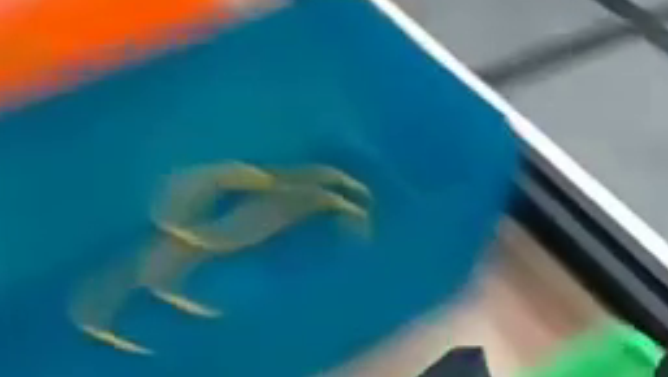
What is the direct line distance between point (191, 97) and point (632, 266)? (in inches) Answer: Estimated: 7.0 in.
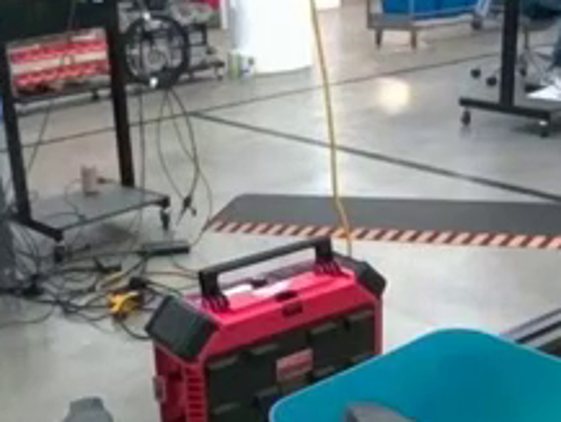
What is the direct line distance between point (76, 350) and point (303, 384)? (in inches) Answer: Estimated: 34.1 in.
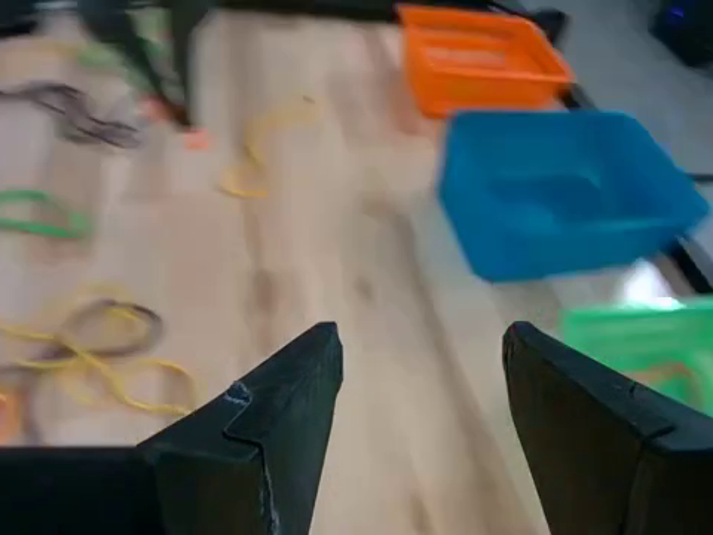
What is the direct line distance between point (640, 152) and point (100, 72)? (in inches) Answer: Estimated: 18.4 in.
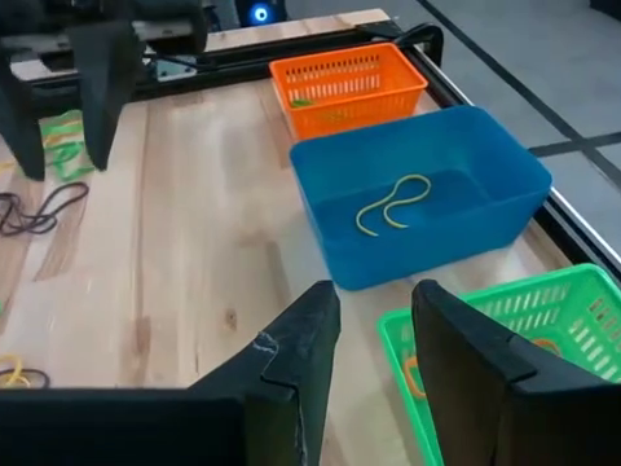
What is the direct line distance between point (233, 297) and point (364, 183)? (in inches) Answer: Estimated: 6.5 in.
